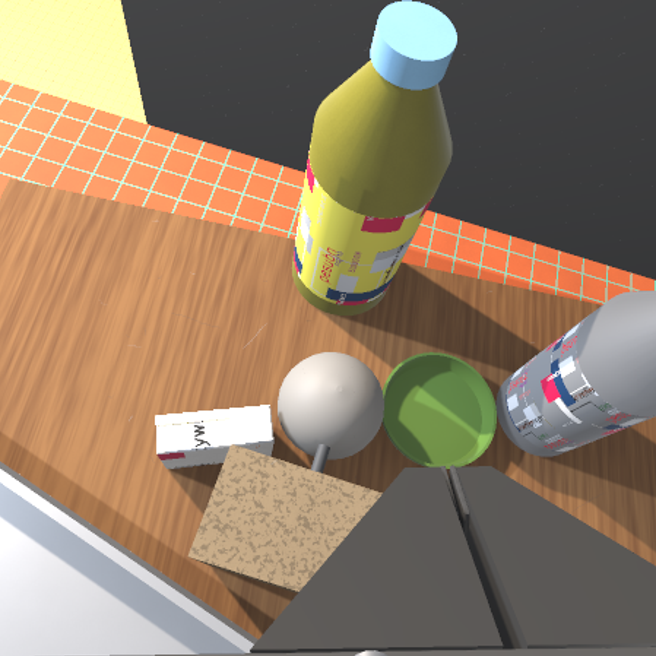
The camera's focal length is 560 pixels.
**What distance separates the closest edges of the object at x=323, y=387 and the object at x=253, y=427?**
0.4 cm

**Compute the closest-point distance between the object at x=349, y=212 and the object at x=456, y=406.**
4.2 cm

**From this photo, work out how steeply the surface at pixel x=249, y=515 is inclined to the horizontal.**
0°

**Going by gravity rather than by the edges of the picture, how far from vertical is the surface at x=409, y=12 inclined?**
90°

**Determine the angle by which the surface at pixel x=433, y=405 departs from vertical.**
90°

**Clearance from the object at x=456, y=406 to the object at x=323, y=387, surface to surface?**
0.6 cm

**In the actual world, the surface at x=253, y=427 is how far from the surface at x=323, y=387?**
4.0 cm

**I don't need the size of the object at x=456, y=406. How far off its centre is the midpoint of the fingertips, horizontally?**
10.1 cm

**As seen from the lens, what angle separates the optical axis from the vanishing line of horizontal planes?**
64°

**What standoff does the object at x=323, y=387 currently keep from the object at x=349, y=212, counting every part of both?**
3.9 cm

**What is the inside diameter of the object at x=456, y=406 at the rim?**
6.6 cm

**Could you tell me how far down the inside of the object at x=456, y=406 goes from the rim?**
1.1 cm

